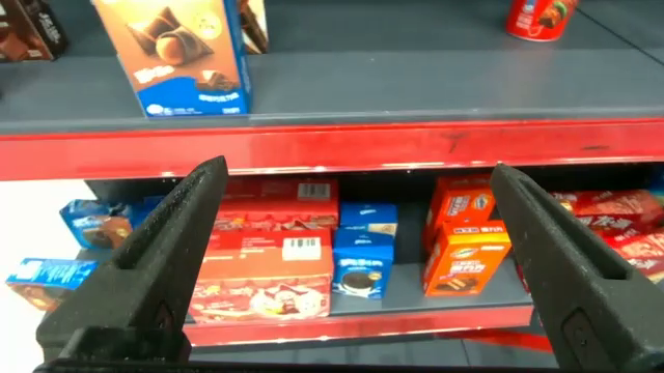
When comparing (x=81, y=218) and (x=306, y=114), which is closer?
(x=306, y=114)

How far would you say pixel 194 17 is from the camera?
22.7cm

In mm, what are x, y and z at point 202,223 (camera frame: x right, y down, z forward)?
(-39, 9, 104)

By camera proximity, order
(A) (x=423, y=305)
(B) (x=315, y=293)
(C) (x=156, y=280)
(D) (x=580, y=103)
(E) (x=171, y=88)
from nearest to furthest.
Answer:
1. (C) (x=156, y=280)
2. (E) (x=171, y=88)
3. (D) (x=580, y=103)
4. (B) (x=315, y=293)
5. (A) (x=423, y=305)

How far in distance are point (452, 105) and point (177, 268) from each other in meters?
0.275

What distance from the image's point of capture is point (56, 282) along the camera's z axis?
55.3 centimetres

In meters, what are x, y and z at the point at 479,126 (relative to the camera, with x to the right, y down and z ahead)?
(0.126, -0.057, 0.291)

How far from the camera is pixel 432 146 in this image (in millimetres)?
296

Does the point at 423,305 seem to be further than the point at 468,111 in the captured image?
Yes

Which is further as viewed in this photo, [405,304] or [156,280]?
[405,304]

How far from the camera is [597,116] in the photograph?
301 millimetres

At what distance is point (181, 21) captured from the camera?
22.9 cm

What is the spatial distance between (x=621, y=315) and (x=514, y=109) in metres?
0.269

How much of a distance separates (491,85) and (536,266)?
0.283 m

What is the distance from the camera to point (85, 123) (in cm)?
28.5

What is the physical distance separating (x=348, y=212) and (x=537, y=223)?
0.494 meters

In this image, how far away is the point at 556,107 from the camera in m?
0.304

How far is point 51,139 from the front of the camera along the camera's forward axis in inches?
11.07

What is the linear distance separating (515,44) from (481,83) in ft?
0.396

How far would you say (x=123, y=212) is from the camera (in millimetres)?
643

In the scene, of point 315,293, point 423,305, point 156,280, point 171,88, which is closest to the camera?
point 156,280

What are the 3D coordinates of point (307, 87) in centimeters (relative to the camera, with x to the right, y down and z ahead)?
(-2.2, -10.0, 32.3)

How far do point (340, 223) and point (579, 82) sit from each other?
0.371m
